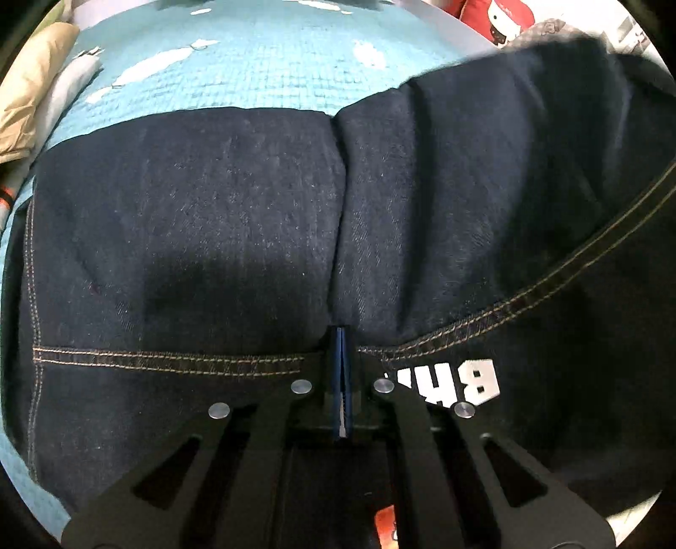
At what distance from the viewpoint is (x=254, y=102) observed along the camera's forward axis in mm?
164

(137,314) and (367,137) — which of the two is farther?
(367,137)

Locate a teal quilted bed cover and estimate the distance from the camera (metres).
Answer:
[253,63], 0.187 metres

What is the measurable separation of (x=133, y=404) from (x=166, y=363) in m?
0.032

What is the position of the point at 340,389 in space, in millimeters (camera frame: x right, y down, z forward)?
(1, 42, 87)

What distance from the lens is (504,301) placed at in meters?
0.127

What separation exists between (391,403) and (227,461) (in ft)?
0.174

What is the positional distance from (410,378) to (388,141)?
138mm

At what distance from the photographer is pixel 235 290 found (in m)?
0.122

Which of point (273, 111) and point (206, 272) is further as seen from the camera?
point (273, 111)

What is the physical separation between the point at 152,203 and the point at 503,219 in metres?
0.203

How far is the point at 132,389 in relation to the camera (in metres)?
0.091

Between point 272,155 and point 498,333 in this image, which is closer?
point 498,333

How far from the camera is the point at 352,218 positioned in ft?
0.465

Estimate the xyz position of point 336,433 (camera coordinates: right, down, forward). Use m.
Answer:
(0.000, 0.049, 0.068)

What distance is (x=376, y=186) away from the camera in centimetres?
14.3

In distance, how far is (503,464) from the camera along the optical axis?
45mm

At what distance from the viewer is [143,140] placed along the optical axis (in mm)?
125
